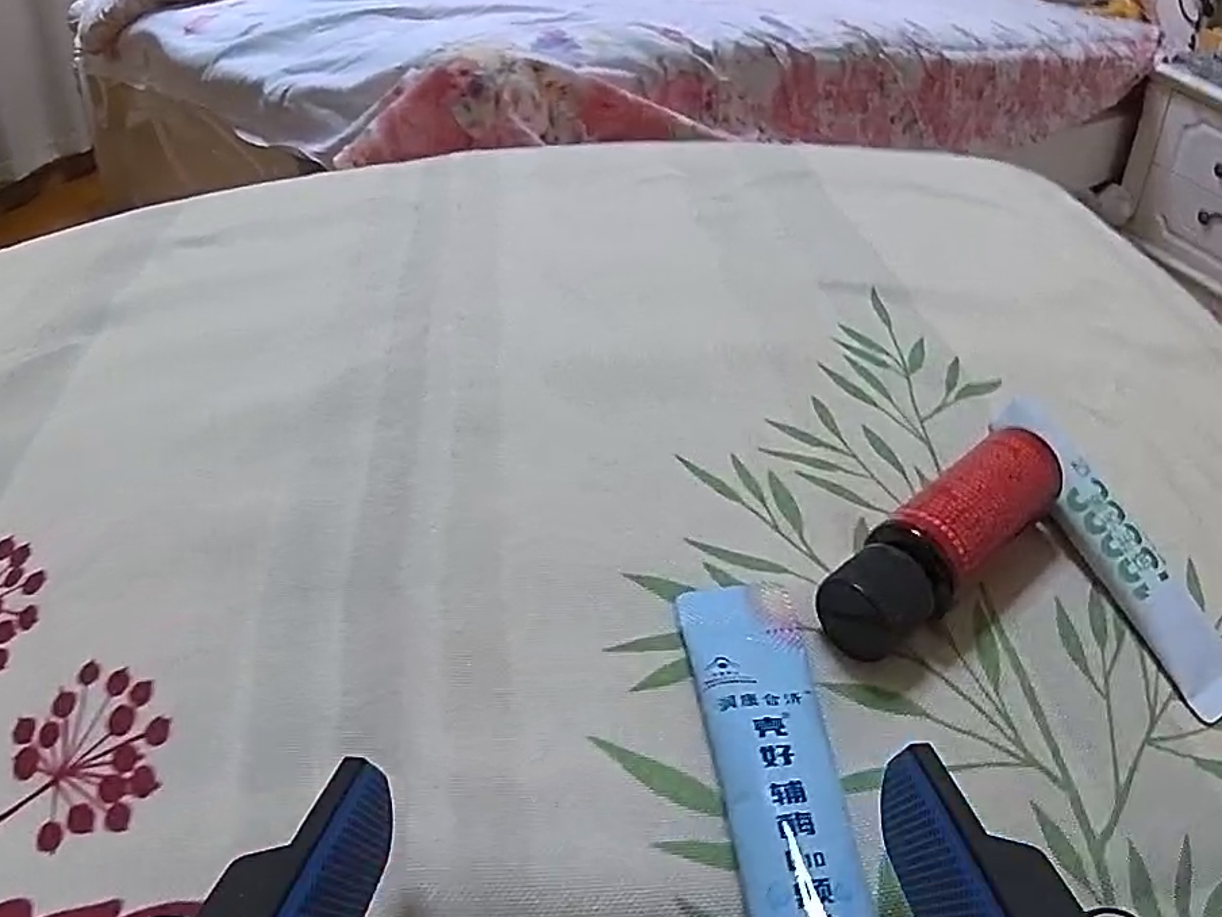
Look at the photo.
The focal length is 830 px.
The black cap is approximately 2.3 centimeters in width.
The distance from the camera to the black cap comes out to 15.2 centimeters.
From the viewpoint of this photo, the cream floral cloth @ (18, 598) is 16.3 centimeters away.
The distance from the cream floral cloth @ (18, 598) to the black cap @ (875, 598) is 19.7 centimeters.
